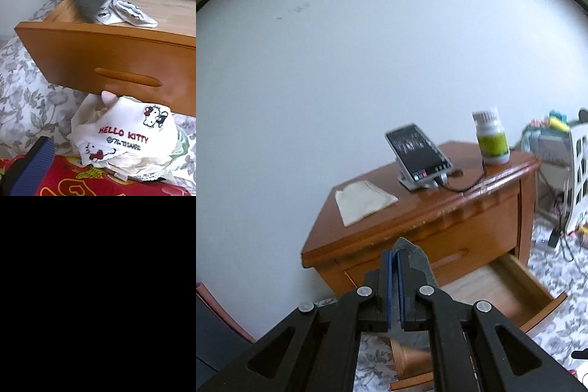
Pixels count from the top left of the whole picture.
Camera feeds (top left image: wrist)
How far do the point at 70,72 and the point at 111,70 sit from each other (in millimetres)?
85

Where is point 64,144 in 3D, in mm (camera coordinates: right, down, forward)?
(-83, 113, 444)

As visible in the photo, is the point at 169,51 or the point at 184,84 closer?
the point at 169,51

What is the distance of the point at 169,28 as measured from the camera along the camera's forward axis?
13.04 inches

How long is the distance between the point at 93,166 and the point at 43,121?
26.7cm

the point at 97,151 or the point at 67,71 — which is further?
the point at 67,71

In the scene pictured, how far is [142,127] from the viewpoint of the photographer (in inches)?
10.56

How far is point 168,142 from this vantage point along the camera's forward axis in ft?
0.877

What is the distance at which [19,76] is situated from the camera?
2.023ft

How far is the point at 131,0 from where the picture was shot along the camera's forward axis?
408 mm

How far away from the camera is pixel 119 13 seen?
34.6cm

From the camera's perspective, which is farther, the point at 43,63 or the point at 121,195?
the point at 43,63

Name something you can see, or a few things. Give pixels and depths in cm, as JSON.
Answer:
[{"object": "white patterned garment", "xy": [128, 14], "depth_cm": 32.6}]

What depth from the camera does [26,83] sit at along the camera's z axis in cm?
58.6

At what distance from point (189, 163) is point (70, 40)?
328 millimetres

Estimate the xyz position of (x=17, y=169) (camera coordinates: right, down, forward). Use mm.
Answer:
(-41, 36, 84)

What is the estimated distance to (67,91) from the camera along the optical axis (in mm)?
529

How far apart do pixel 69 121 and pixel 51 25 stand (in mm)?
279
